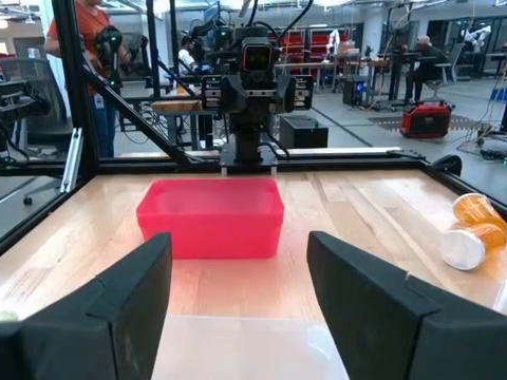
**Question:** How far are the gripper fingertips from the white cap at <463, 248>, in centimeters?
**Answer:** Estimated at 39.6 cm.

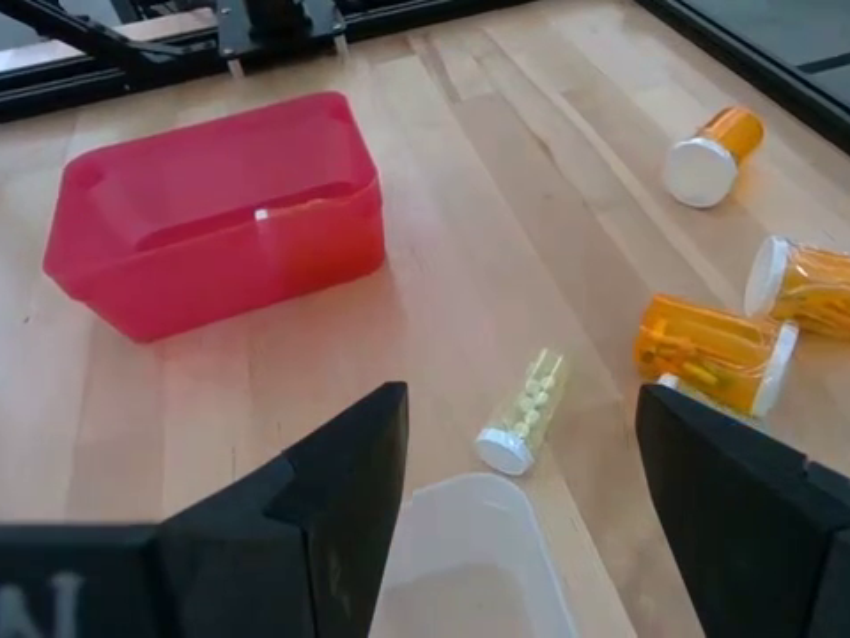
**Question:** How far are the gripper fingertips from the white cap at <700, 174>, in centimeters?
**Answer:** Estimated at 31.8 cm.

